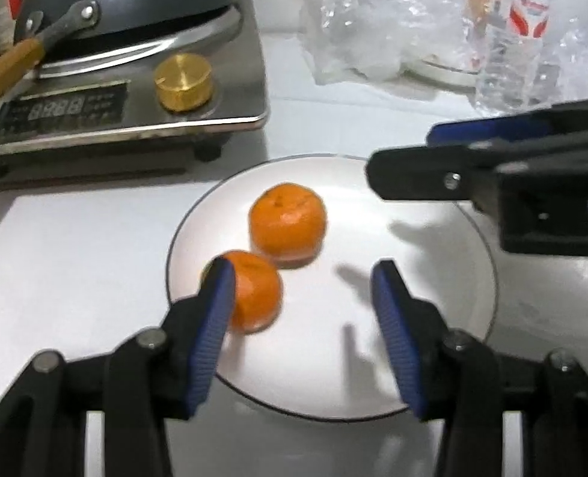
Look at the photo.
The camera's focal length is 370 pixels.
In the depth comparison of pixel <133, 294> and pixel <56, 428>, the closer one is pixel <56, 428>.
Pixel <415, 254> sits 22.2 cm from the camera.
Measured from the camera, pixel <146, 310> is 20.1 cm away.
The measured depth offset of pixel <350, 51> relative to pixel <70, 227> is 14.5 cm.
